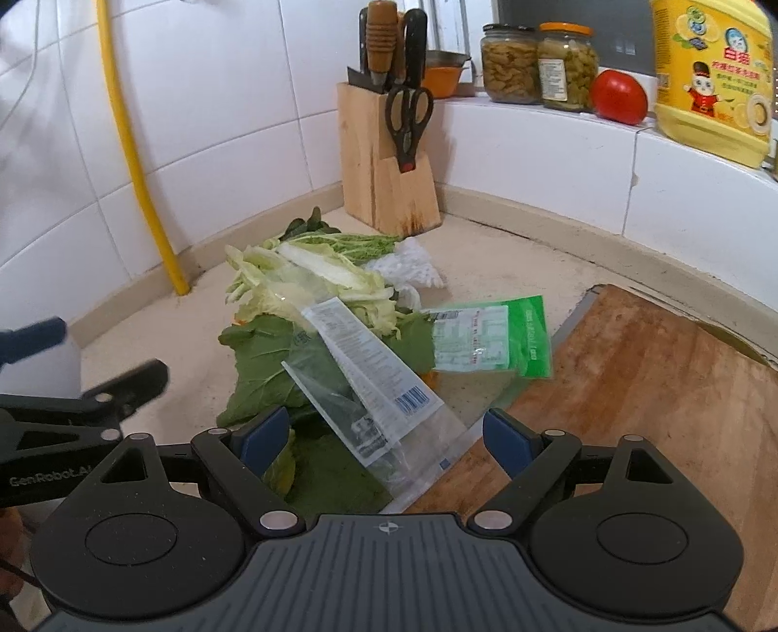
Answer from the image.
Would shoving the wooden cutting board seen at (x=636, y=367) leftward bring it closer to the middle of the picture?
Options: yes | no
yes
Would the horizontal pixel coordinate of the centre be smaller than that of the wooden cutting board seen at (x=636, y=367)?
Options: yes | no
yes
